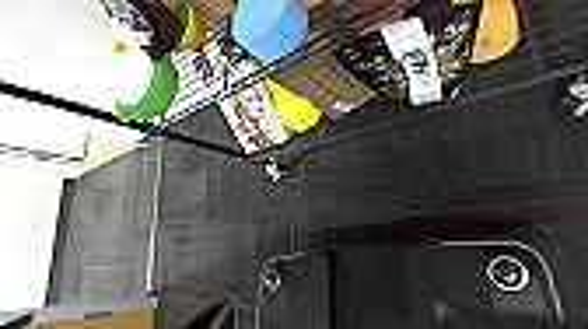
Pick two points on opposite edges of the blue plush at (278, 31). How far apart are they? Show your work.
Real size ~ 12.5 cm
Edges: (232, 31), (306, 31)
Apparent size = 306 - 232 = 74 px
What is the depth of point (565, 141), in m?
0.724
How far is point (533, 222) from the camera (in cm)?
73.7
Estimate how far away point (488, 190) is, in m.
0.806
